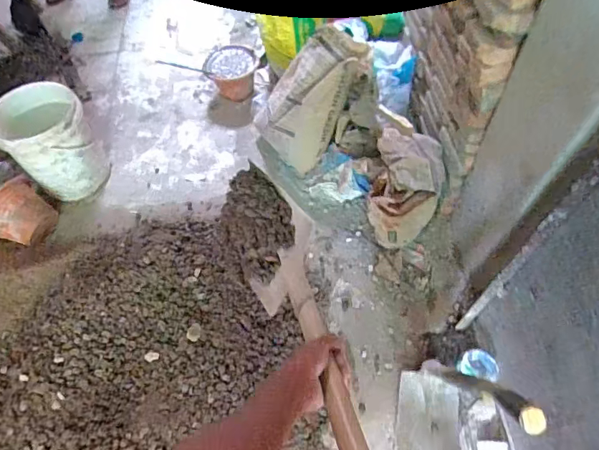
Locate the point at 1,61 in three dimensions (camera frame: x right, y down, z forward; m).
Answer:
(-1.382, -0.755, 2.073)

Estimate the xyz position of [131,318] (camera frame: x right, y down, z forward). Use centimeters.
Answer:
(-52.0, 28.9, 138.4)

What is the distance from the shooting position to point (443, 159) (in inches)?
55.32

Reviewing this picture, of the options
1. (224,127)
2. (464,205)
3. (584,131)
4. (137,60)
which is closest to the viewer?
(584,131)

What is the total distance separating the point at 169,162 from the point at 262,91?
0.498 metres

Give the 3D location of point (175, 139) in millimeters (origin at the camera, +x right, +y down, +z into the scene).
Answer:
(-514, -354, 1850)

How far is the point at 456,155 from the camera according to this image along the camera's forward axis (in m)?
1.345

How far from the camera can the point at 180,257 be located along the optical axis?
1422mm

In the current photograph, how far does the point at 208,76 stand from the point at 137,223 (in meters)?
0.734

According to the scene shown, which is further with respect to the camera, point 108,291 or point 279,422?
point 108,291

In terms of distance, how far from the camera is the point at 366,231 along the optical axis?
62.17 inches

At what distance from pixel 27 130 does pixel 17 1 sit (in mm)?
1042

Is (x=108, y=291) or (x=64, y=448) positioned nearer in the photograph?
(x=64, y=448)

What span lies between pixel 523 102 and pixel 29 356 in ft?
4.992

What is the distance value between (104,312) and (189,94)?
103.5 centimetres

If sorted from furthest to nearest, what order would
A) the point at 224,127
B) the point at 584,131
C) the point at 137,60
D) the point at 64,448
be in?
the point at 137,60
the point at 224,127
the point at 64,448
the point at 584,131

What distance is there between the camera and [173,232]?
1574 millimetres

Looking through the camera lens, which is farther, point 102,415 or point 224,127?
point 224,127

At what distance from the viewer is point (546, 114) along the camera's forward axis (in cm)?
96.2

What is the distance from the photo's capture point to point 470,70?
3.757 ft

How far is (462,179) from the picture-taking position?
4.558 ft

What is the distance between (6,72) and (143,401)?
1757mm

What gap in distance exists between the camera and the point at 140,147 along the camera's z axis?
1839 mm
